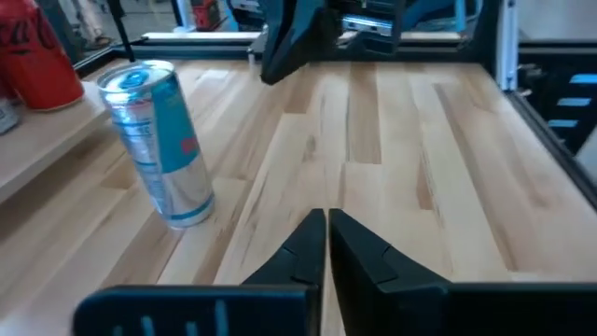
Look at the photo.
- tool-frame up/down offset to the red can at pixel (x=38, y=69): Up: 4.8cm.
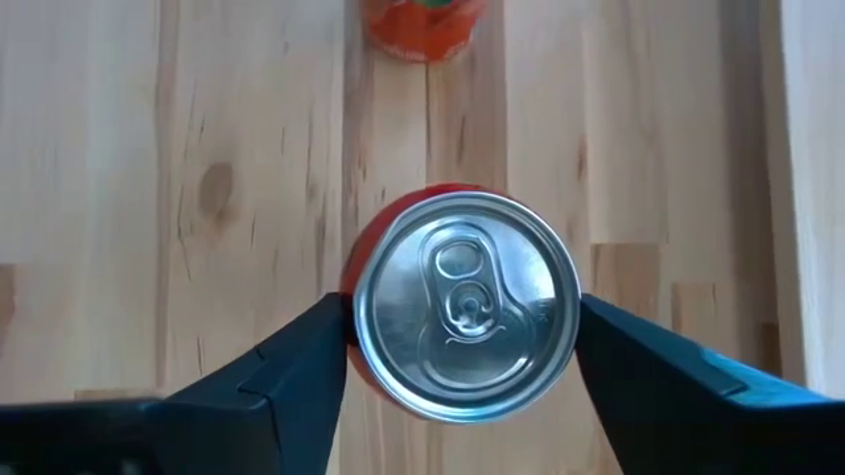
- tool-frame up/down offset to the can at pixel (x=458, y=281): Up: 1.2cm.
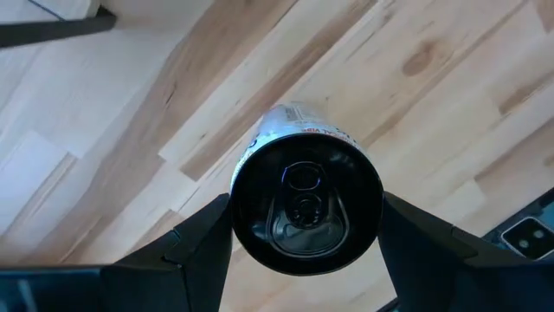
- tool-frame up/down offset to the can: Up: 1.0cm.
